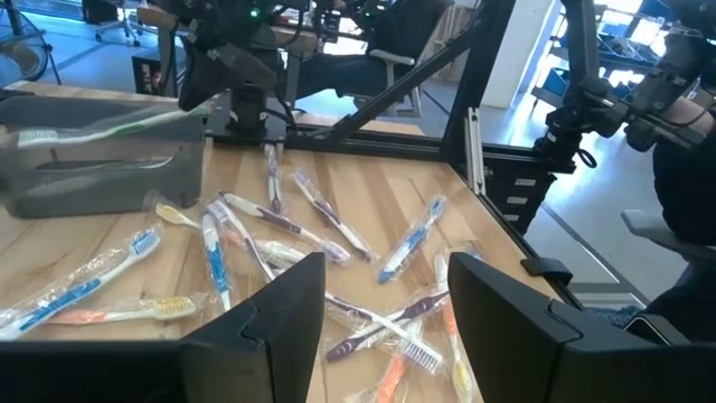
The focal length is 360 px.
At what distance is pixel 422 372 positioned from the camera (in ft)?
0.964

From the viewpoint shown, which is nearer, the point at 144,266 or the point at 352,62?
the point at 144,266

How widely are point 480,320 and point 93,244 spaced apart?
38.7cm

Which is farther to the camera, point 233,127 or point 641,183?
point 641,183

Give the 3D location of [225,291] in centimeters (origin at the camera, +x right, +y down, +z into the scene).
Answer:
(-12.1, 7.8, 32.4)

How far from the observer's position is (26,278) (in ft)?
0.986

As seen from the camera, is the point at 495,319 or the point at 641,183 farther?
the point at 641,183

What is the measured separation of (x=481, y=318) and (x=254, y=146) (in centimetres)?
54.8

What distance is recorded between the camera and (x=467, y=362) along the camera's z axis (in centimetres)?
30.8

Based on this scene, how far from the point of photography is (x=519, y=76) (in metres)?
4.048

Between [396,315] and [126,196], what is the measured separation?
1.010 feet

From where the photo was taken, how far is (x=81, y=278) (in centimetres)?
30.9

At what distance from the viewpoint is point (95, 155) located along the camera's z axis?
366mm

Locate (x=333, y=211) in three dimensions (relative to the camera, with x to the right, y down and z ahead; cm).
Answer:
(-3.4, 0.8, 47.1)

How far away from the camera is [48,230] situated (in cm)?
35.0

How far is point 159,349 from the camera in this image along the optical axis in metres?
0.034

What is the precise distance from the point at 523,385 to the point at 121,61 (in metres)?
4.098

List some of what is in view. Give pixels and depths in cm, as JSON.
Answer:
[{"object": "bin", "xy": [101, 168], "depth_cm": 36.7}]
